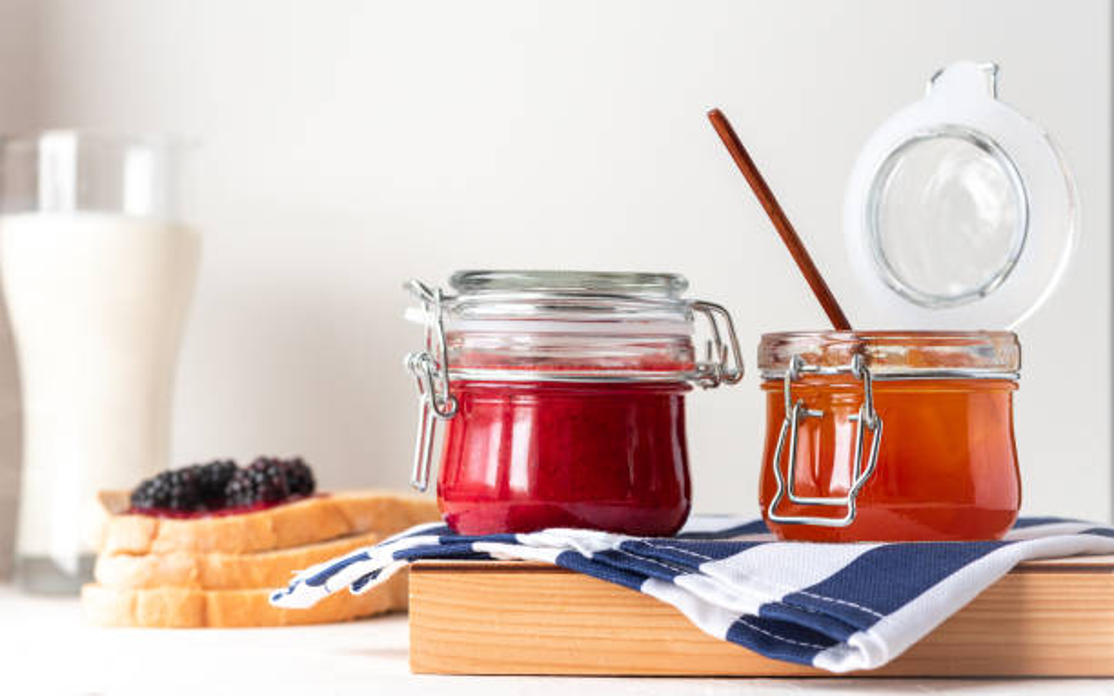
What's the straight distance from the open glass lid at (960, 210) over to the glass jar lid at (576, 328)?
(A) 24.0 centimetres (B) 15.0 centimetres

B

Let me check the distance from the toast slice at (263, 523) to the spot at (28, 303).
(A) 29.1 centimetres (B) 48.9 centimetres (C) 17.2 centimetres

C

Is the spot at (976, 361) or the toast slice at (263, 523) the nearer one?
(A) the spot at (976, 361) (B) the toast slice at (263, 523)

A

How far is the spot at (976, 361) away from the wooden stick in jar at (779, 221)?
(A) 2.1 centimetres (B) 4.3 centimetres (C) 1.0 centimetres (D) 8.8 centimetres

D

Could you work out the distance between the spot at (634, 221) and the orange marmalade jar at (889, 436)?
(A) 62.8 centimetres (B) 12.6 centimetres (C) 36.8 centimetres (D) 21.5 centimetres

C

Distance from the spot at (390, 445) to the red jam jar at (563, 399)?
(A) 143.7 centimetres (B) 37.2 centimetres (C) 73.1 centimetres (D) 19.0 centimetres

B

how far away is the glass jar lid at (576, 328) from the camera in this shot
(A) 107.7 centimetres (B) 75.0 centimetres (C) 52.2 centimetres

B

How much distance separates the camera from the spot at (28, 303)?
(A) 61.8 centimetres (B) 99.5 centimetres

B

